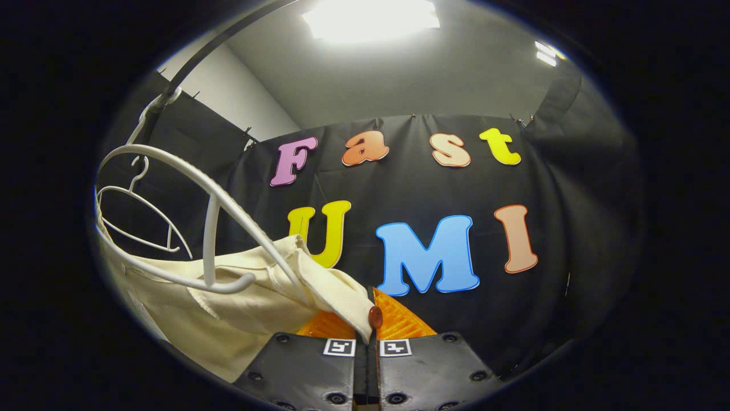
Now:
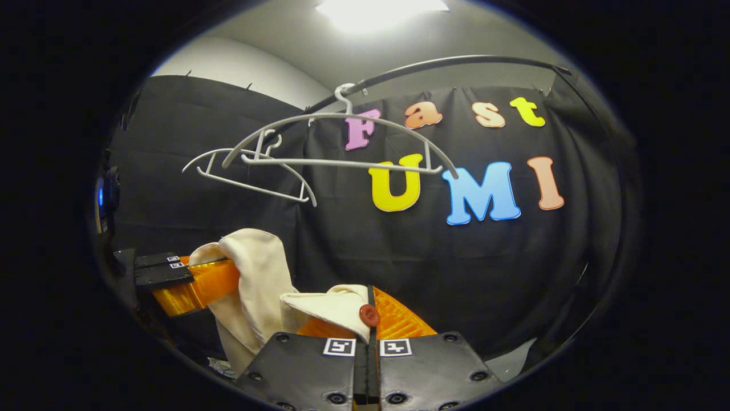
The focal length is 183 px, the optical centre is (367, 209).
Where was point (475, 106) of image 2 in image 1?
[435, 138]
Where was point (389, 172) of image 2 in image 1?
[309, 221]
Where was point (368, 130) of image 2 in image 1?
[299, 163]
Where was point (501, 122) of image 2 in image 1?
[464, 160]
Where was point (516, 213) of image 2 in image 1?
[473, 284]
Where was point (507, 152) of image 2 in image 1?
[468, 200]
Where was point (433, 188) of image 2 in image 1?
[361, 247]
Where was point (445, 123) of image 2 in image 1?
[391, 159]
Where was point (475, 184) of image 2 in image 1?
[419, 246]
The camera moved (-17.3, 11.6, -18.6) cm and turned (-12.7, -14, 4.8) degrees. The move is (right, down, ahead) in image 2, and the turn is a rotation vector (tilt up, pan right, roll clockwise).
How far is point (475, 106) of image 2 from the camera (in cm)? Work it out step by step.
Same point in image 1: (435, 138)
Lens distortion: too large to triangulate
Depth ≈ 73.7 cm
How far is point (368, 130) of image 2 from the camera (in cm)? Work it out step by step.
Same point in image 1: (299, 163)
Lens distortion: too large to triangulate
Depth ≈ 101.7 cm
